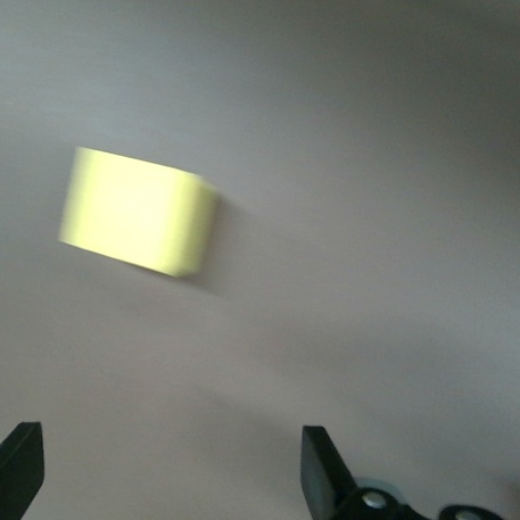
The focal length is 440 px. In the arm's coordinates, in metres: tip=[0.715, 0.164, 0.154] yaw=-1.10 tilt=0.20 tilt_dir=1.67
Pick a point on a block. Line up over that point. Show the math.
Block: pixel (140, 213)
Spot straight below the gripper: (228, 348)
Gap right in the image ≈ -0.043 m
Gap up in the image ≈ 0.092 m
Image right, in the arm's axes = (cos(yaw), sin(yaw)) = (cos(-1.10), sin(-1.10)) = (0.454, -0.891)
Image up, in the arm's axes = (-sin(yaw), cos(yaw)) = (0.891, 0.454)
Move = gap right × image right + gap up × image up = -0.043 × (0.454, -0.891) + 0.092 × (0.891, 0.454) = (0.062, 0.080) m
New position = tip + move = (0.715, 0.164) + (0.062, 0.080) = (0.777, 0.244) m
Length of the move = √(0.062² + 0.080²) = 0.101 m
Lined up before moving (within 0.02 m)? 0.101 ≥ 0.02, so no
